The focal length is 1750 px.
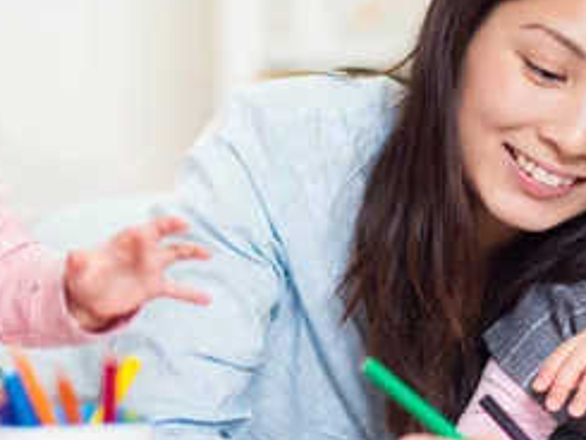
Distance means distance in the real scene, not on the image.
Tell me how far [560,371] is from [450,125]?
0.22m

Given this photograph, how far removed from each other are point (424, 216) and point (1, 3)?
7.00ft

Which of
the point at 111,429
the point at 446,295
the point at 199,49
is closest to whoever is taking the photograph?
the point at 111,429

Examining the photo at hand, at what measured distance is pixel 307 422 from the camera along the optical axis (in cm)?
151

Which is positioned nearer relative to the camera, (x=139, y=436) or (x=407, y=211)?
(x=139, y=436)

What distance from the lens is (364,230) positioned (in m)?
1.44

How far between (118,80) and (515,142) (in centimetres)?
208

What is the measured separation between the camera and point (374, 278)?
4.66 feet

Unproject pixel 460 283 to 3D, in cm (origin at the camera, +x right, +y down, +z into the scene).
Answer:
(14, 5, 142)

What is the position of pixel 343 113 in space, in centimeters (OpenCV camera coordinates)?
(4, -9, 152)

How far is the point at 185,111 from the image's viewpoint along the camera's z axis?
3.36 metres

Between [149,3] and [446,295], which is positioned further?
[149,3]

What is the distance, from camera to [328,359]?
4.90 feet

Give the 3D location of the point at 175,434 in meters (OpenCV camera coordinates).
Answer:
(-0.09, 0.16, 1.30)

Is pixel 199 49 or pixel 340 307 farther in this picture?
pixel 199 49

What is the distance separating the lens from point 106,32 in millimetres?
3378

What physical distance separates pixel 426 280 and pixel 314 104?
0.21 meters

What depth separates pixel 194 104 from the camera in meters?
3.35

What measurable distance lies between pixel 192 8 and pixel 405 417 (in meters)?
2.00

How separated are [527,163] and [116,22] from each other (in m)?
2.09

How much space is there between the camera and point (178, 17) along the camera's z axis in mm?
3353

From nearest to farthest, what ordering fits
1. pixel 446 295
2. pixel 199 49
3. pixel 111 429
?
1. pixel 111 429
2. pixel 446 295
3. pixel 199 49

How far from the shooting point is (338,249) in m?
1.47
